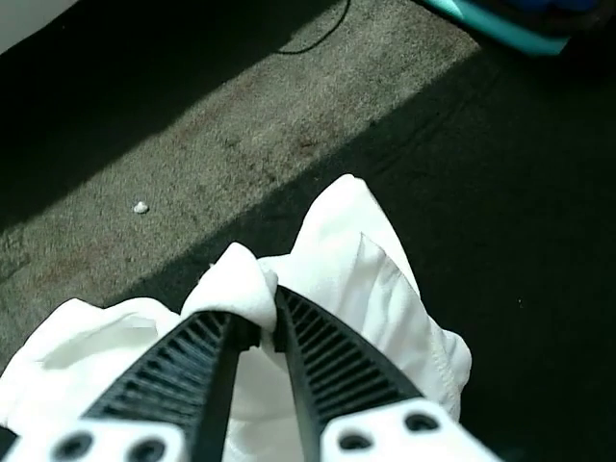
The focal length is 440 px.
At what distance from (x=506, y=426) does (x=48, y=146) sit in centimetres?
39.4

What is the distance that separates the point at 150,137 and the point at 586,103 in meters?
0.322

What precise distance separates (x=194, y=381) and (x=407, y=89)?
0.959 ft

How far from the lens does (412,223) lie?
0.960ft

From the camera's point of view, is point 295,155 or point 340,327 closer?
point 340,327

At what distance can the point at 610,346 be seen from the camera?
248 mm

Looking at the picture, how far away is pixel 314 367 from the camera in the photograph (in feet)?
0.303

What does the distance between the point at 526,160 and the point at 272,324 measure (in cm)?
24.7

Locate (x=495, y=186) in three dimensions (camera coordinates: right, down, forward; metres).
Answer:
(0.131, -0.025, 0.292)

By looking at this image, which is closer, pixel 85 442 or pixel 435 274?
pixel 85 442

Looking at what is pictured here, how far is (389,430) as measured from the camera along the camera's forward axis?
0.242ft

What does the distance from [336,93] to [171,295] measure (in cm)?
19.4

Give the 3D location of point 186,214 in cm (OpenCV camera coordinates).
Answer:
(-8.2, -0.7, 32.2)

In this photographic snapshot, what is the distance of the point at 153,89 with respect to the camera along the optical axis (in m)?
0.373

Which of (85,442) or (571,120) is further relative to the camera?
(571,120)

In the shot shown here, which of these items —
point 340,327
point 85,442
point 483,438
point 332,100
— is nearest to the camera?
point 85,442

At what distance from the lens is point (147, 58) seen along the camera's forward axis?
1.272 feet

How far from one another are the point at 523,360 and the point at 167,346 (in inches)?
9.02

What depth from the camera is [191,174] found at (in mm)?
334

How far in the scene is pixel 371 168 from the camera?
31.2 cm

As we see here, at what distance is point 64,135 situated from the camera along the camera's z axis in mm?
374

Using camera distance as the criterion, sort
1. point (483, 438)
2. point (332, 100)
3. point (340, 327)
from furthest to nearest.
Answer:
point (332, 100), point (483, 438), point (340, 327)

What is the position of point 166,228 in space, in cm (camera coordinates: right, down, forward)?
(-9.6, 0.4, 32.0)
